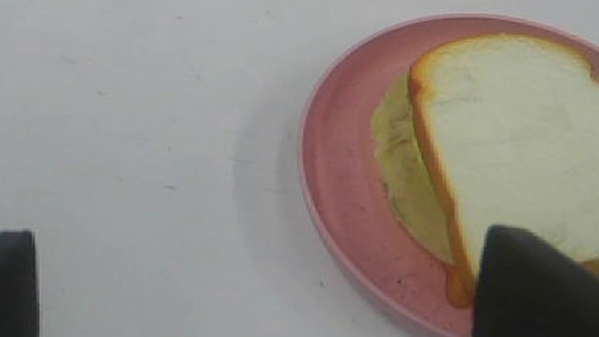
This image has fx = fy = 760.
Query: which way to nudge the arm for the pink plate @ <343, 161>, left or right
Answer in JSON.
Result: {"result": "right"}
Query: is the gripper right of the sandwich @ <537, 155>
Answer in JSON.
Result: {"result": false}
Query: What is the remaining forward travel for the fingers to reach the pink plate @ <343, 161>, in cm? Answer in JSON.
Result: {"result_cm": 27.3}
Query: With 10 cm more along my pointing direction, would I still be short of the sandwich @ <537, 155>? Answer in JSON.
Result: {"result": true}
